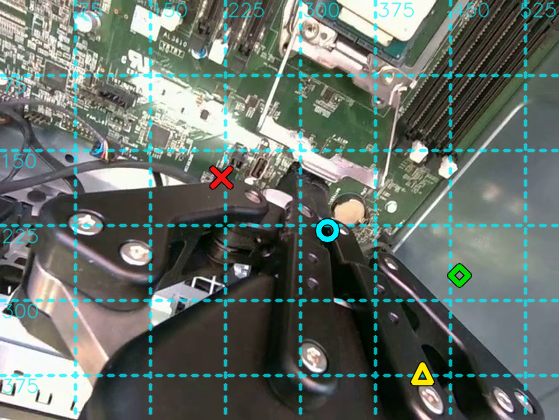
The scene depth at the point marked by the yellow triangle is 70mm.
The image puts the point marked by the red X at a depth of 211mm.
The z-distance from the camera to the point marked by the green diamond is 181mm.
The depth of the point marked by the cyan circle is 127mm.
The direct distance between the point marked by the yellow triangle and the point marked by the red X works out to 163mm.
